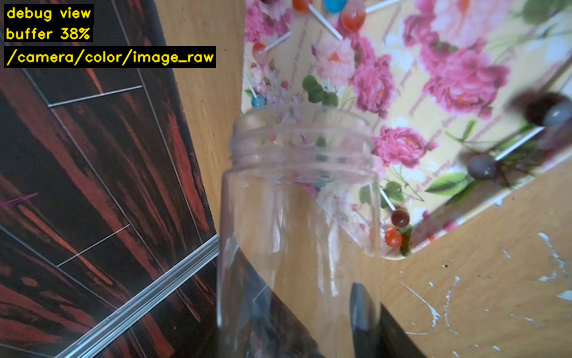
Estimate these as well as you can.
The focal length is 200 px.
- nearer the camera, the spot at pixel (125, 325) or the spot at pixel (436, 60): the spot at pixel (436, 60)
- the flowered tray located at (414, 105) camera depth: 12.5 centimetres
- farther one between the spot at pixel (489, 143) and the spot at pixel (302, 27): the spot at pixel (302, 27)
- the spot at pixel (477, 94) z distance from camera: 10.5 centimetres
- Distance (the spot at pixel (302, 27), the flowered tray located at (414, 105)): 9.4 centimetres
